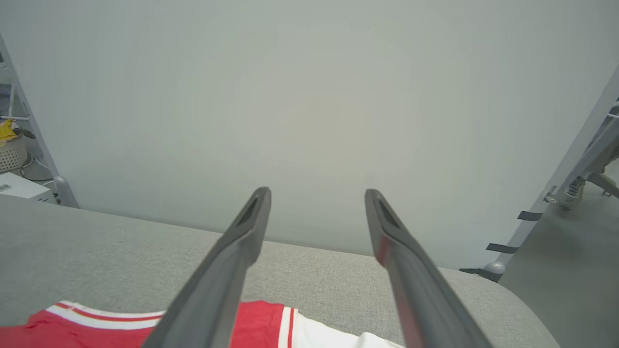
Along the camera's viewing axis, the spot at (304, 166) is 49.2 centimeters out.
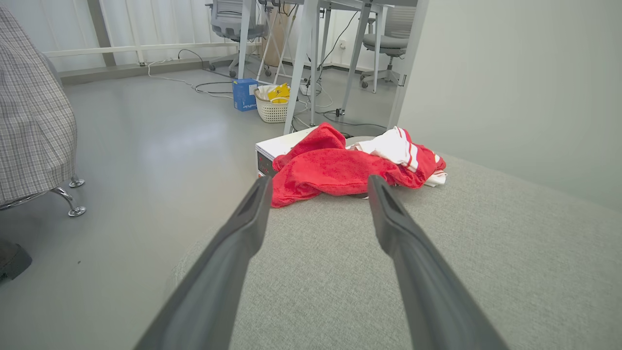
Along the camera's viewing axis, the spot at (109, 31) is 201.5 centimeters out.
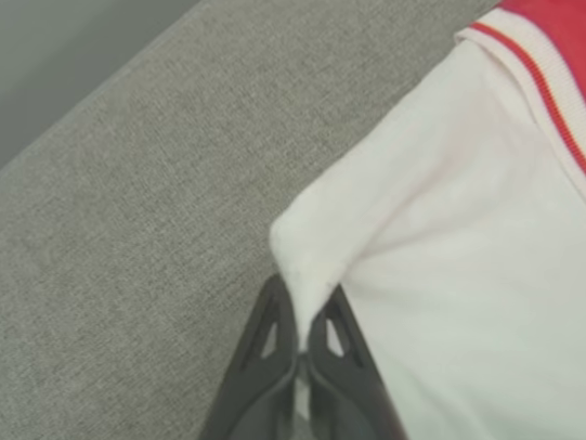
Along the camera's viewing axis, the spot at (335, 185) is 14.7 centimeters out.
